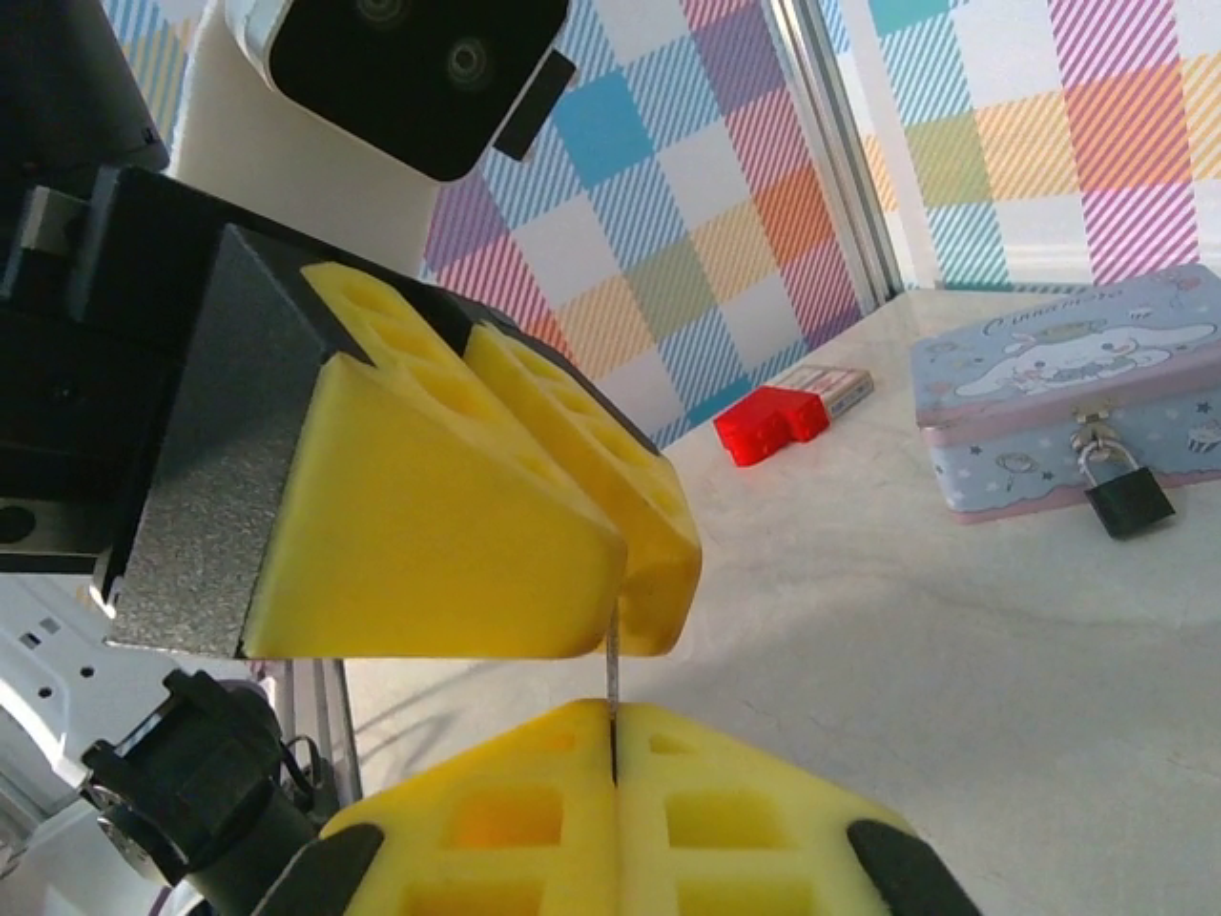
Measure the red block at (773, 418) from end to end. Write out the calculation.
Real size ≈ 8.8 cm
Endpoints: (722, 440), (819, 399)
Size in pixels = sqrt((819 - 722)^2 + (440 - 399)^2) = 105 px
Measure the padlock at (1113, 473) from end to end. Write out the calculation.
Real size ≈ 5.2 cm
Endpoints: (1093, 439), (1144, 527)
Size in pixels = sqrt((1144 - 1093)^2 + (527 - 439)^2) = 102 px
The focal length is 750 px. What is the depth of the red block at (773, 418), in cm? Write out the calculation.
Distance = focal length * real size / size in pixels = 750 * 8.8 / 105 = 62.9 cm
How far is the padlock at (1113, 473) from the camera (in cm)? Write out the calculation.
Distance = focal length * real size / size in pixels = 750 * 5.2 / 102 = 38.2 cm
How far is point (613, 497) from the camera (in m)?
0.106
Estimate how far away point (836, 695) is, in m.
0.397
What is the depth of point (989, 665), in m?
0.369
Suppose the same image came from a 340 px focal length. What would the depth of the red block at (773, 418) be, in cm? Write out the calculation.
Distance = focal length * real size / size in pixels = 340 * 8.8 / 105 = 28.5 cm
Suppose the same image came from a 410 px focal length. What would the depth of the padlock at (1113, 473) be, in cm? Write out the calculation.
Distance = focal length * real size / size in pixels = 410 * 5.2 / 102 = 20.9 cm
